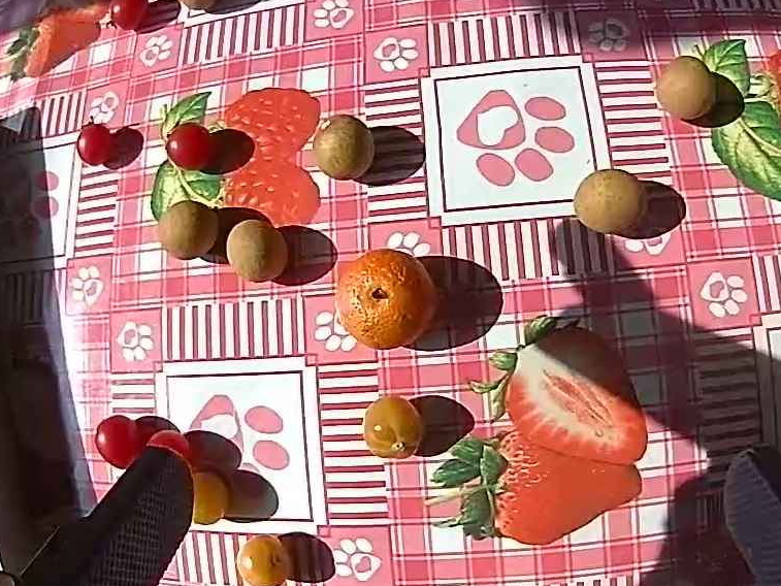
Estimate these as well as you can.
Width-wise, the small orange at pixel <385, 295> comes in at 3.6 cm.
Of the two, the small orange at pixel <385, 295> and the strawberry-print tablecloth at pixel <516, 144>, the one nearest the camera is the small orange.
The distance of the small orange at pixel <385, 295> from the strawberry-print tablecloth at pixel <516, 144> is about 8.8 cm.
